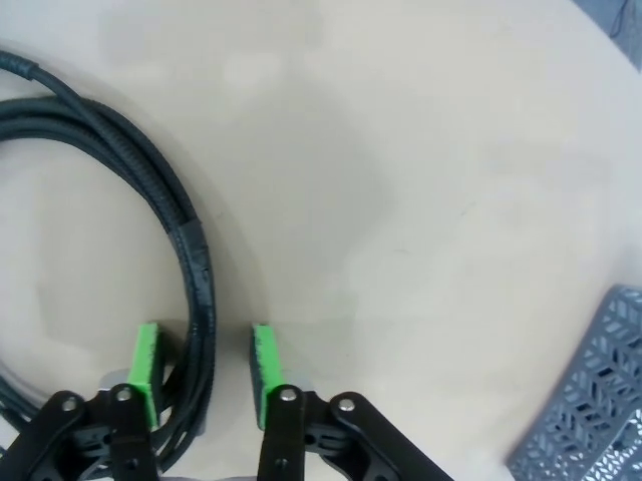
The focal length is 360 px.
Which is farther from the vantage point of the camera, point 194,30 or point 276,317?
point 276,317

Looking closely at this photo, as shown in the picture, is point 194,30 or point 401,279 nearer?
point 194,30

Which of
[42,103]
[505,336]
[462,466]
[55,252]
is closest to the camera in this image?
[42,103]

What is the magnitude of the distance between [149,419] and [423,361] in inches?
5.24

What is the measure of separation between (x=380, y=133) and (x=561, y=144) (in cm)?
9.8

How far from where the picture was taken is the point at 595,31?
0.13 meters

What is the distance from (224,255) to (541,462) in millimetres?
303

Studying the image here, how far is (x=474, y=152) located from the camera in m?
0.14

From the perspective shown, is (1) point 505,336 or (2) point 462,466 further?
(2) point 462,466

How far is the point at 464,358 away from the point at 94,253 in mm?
186

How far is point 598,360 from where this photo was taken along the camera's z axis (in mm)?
206

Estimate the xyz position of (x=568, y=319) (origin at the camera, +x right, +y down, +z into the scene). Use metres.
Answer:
(0.161, 0.046, 0.196)

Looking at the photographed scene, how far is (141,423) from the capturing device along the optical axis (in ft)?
0.24

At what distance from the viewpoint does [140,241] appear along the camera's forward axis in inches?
4.99

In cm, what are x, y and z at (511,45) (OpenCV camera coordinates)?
(8.2, -8.8, 12.5)

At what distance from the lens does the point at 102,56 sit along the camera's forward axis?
0.10 metres

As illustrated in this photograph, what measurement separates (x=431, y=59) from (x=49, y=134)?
0.478 feet

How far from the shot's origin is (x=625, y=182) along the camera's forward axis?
6.60 inches

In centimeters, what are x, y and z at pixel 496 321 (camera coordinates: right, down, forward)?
(9.3, 3.9, 17.6)

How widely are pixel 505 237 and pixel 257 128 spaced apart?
0.399 ft

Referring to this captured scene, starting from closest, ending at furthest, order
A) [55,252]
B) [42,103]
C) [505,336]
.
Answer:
[42,103] → [55,252] → [505,336]

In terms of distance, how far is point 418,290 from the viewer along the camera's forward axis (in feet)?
0.52

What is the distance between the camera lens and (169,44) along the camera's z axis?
103mm
